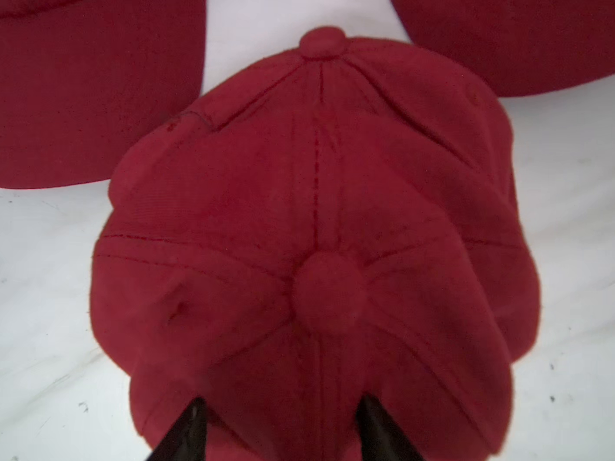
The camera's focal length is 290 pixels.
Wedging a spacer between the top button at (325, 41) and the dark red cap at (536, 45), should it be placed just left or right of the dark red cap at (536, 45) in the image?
left
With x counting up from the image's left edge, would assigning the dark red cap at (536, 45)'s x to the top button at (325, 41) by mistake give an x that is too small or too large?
too large
